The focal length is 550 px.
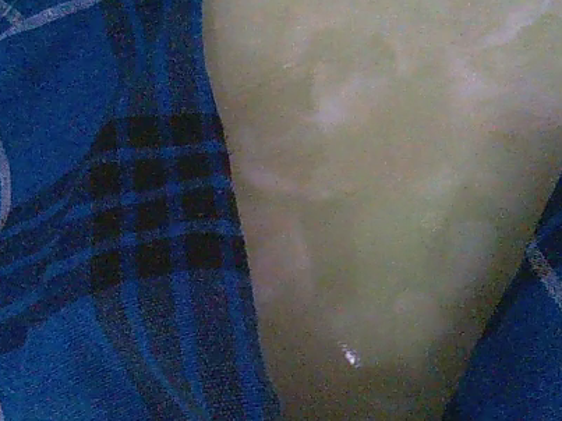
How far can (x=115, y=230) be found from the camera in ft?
0.44

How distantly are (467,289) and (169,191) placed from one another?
3.54 inches

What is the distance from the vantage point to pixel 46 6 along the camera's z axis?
145 millimetres

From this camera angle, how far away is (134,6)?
5.65 inches

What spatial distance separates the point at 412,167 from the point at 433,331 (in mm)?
49

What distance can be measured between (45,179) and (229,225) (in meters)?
0.06

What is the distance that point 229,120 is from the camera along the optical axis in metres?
0.15

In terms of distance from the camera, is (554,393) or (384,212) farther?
(384,212)

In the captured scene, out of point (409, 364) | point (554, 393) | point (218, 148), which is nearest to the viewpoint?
point (554, 393)

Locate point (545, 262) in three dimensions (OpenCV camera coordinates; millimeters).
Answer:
(61, 12, 131)

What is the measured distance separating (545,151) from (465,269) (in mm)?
38

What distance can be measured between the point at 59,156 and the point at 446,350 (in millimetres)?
125

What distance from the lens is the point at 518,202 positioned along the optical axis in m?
0.16

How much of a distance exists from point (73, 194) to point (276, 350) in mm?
75

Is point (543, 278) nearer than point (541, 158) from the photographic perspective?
Yes

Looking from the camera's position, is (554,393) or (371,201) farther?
(371,201)

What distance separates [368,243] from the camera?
0.518 feet

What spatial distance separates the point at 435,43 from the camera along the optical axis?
0.15 meters

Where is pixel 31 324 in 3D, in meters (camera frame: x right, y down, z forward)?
(-0.065, 0.030, 0.135)

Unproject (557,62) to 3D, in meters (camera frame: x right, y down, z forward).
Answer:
(0.072, -0.038, 0.152)

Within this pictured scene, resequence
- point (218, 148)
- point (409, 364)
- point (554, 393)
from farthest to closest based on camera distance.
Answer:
1. point (409, 364)
2. point (218, 148)
3. point (554, 393)

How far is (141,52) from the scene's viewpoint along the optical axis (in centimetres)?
14.4

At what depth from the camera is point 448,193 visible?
0.513ft
